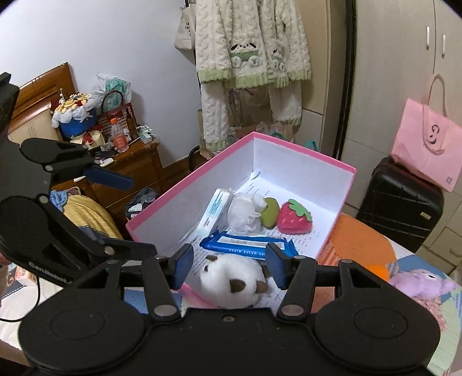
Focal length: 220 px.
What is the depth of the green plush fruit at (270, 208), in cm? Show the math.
Actual span: about 5.3 cm
Opposite edges: (267, 228), (272, 197)
Span in pixels = sqrt((272 - 267)^2 + (228 - 197)^2) = 31 px
Distance = focal length * actual span / span in pixels = 220 * 5.3 / 31 = 37.6 cm
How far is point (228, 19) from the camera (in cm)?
59.2
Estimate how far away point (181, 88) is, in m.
1.276
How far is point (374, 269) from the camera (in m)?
0.248
